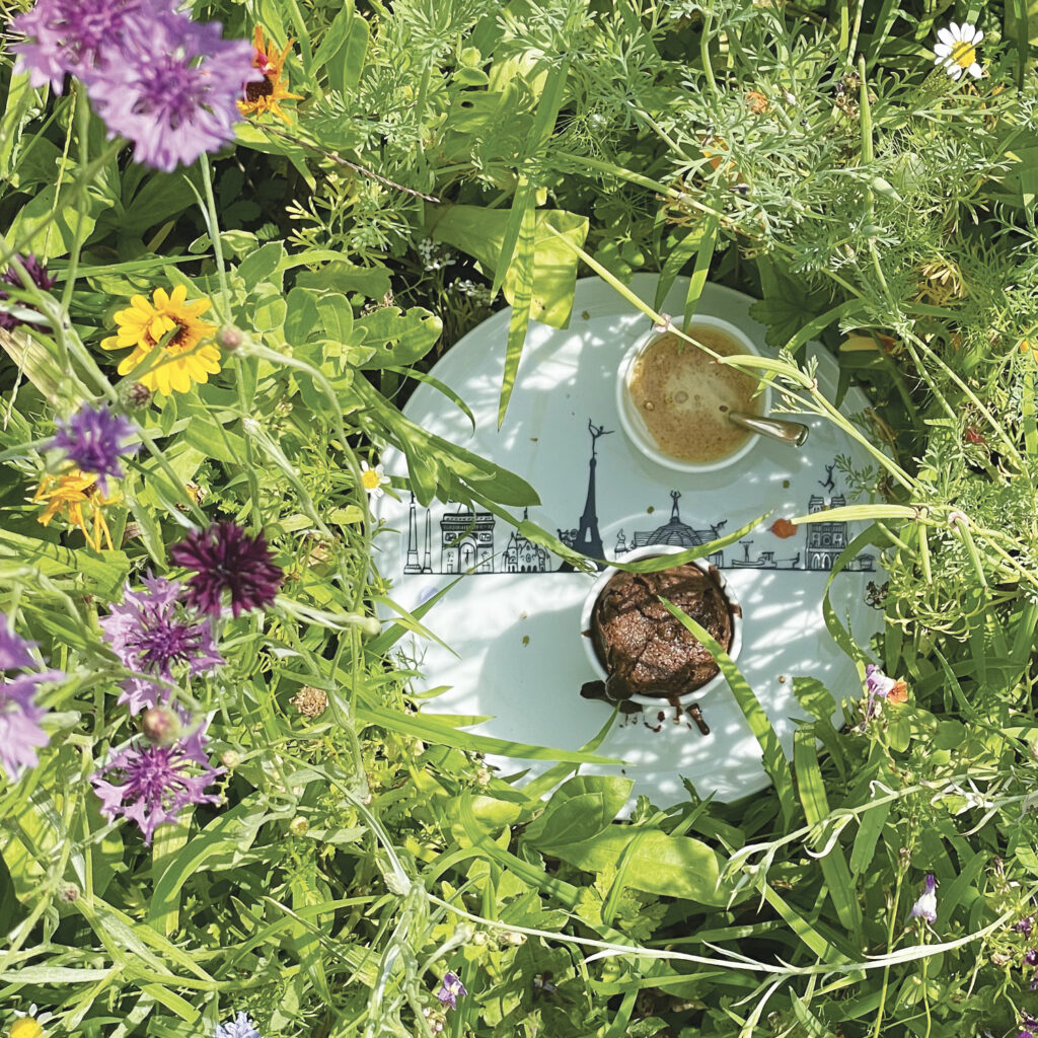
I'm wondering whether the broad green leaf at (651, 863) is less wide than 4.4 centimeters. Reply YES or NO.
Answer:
YES
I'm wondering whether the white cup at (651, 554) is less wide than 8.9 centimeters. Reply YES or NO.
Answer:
YES
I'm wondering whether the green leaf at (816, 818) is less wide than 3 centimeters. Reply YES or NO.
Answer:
YES
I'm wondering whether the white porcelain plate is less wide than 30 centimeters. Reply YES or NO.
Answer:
YES
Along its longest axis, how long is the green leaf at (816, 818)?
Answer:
8.6 centimeters
